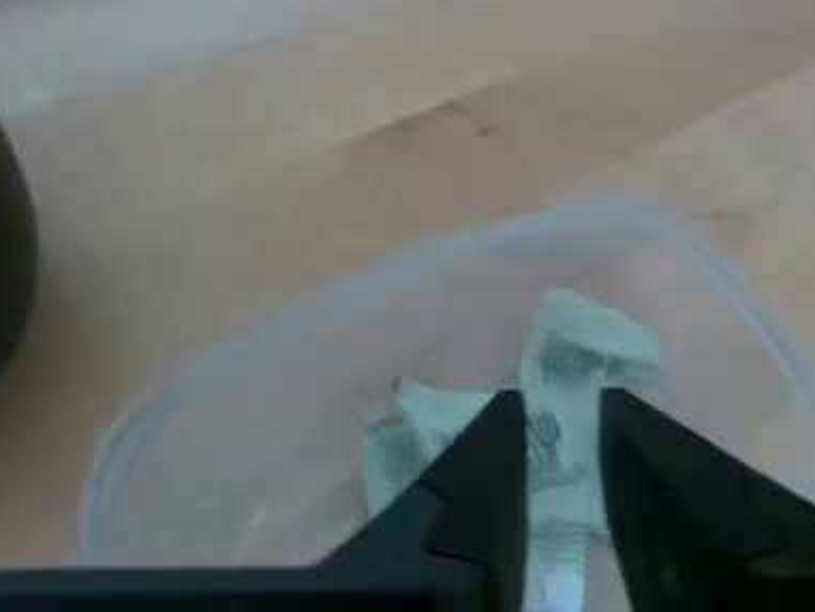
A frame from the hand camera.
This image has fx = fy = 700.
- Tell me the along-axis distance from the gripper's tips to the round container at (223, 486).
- About 3.9 cm
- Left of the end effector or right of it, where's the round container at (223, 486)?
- Left
